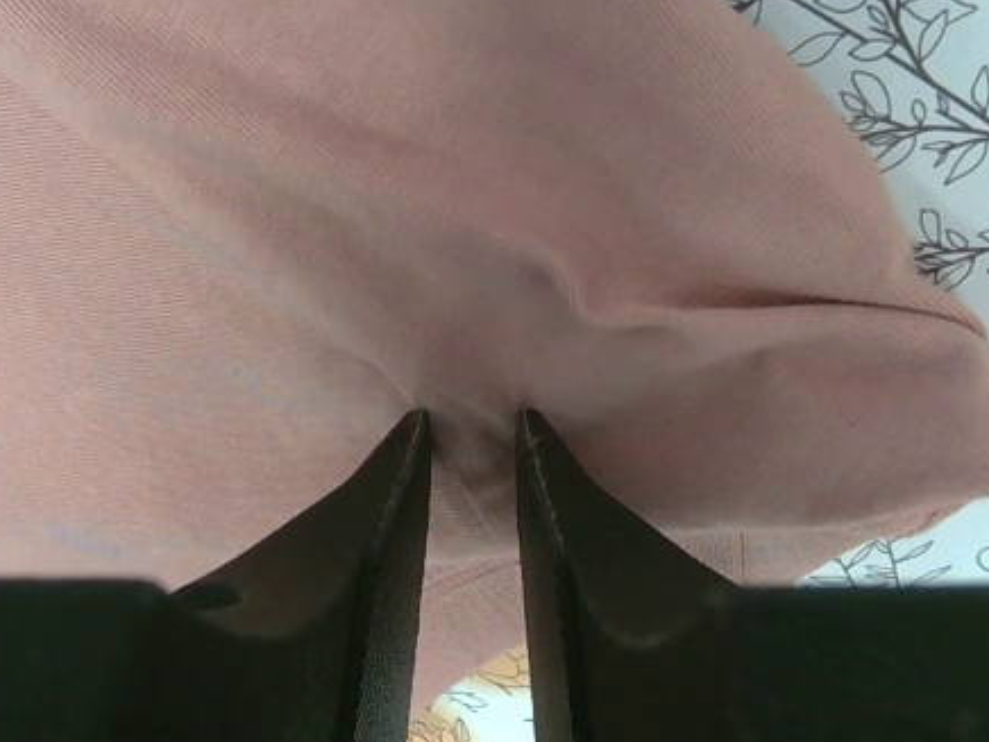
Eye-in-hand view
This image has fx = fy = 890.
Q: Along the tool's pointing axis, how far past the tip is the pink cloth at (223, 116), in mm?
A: 22
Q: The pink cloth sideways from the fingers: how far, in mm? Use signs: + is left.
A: 35
